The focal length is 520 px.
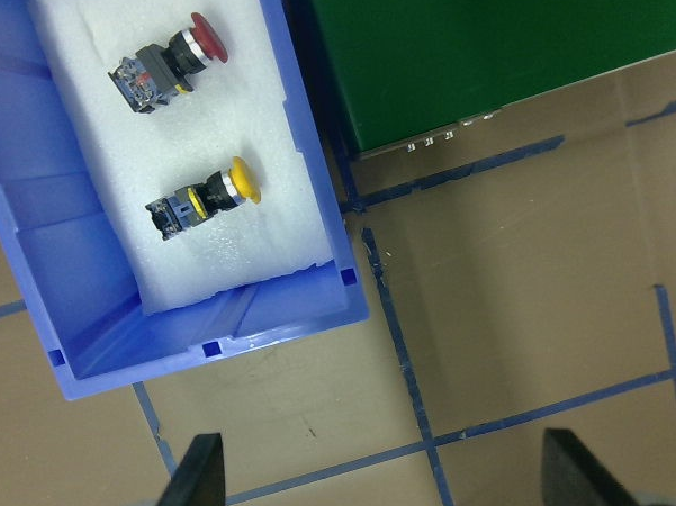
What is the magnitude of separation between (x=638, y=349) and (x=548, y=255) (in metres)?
0.127

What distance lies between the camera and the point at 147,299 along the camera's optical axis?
424 mm

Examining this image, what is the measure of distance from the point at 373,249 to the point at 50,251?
0.247 metres

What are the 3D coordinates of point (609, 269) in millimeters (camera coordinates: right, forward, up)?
(241, 463, -15)

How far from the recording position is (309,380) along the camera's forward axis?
47.6 centimetres

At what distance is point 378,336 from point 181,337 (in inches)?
7.29

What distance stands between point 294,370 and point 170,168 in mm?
206

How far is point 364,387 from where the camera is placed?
0.478 meters

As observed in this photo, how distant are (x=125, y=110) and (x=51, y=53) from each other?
6.7 centimetres

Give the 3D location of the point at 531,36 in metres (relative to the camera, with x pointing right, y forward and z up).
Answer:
(0.131, 0.354, 0.147)

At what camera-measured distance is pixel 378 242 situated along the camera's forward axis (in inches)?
17.81

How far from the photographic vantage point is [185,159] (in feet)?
1.330

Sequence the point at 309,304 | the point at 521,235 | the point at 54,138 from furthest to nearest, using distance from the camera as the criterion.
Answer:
the point at 521,235 > the point at 54,138 > the point at 309,304

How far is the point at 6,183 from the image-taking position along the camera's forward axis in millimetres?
314

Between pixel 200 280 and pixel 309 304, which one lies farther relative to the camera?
pixel 200 280

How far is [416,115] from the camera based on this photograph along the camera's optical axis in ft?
1.185

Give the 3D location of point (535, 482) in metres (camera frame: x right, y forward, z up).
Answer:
(0.191, 0.502, -0.223)

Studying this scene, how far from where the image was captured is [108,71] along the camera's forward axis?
15.52 inches

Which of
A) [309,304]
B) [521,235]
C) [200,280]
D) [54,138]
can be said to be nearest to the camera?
[309,304]

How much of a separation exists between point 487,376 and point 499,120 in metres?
0.228

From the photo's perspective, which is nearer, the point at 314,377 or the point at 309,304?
the point at 309,304

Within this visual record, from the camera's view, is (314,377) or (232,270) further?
(314,377)

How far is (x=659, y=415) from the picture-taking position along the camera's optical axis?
1.614 feet
